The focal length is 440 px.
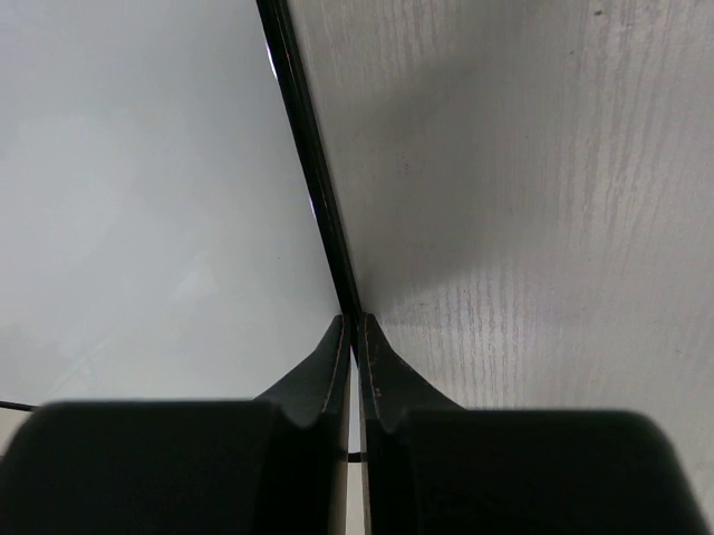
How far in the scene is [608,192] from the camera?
10.5 centimetres

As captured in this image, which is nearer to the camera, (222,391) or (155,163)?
(155,163)

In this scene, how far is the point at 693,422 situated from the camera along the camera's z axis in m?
0.138

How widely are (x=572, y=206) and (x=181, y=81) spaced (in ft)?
0.357

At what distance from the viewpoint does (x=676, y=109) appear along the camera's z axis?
91 millimetres

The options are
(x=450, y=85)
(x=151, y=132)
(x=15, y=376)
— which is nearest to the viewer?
(x=450, y=85)

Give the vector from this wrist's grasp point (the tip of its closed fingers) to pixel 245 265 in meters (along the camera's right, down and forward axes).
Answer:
(-0.037, -0.020, 0.001)

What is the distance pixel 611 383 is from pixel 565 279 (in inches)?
1.74

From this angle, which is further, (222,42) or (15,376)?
(15,376)

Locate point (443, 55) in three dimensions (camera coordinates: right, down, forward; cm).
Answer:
(1.9, -4.9, 9.8)

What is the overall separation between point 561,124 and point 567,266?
1.56 inches

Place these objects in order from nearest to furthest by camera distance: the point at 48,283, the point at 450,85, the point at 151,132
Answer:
the point at 450,85 → the point at 151,132 → the point at 48,283

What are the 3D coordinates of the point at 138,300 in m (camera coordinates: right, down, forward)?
(-0.089, 0.011, 0.175)

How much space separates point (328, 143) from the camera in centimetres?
11.7

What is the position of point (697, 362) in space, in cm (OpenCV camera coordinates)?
(9.8, 2.6, 12.5)

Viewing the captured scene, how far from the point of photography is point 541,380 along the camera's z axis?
146 millimetres

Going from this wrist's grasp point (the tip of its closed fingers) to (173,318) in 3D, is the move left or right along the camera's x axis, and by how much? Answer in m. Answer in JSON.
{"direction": "left", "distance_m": 0.074}

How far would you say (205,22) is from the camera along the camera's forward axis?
4.21 inches

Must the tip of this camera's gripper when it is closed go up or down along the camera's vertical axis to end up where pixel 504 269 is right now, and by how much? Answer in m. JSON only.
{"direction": "up", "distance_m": 0.019}

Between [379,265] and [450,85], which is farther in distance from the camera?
[379,265]

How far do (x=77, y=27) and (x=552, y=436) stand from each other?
146mm

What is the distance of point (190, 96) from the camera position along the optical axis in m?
0.119

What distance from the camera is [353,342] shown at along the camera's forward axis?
12.6 cm

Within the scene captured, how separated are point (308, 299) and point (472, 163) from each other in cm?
7.2

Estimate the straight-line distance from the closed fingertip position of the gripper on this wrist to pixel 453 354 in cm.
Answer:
3.6

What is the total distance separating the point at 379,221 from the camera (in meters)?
0.127

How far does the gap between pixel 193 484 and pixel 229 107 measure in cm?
10.9
